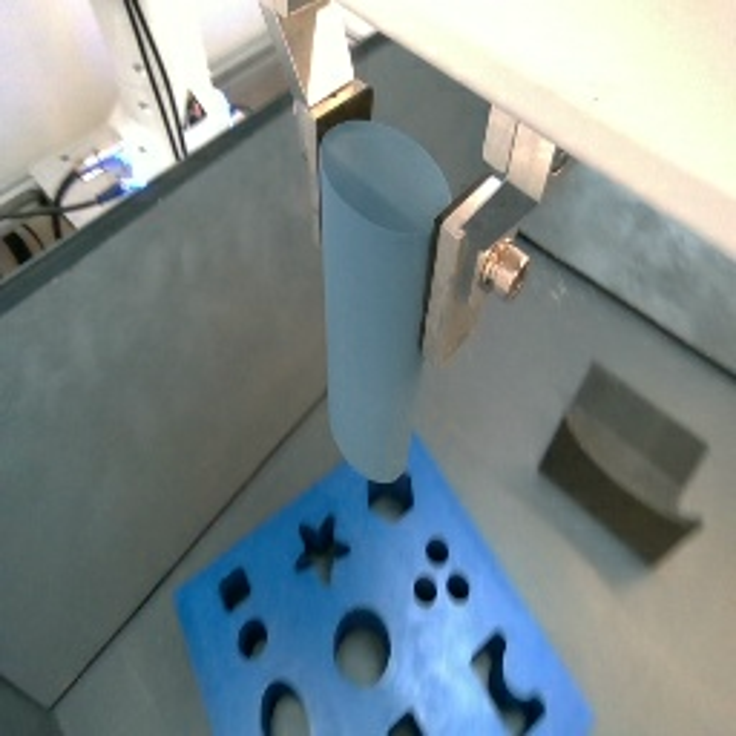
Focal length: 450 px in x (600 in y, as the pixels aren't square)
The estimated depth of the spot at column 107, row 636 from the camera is 37.9 centimeters.
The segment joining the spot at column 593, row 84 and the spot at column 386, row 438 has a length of 12.1 centimeters.
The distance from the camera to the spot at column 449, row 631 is 34.1 centimeters.
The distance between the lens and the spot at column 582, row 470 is 41.4 centimeters.
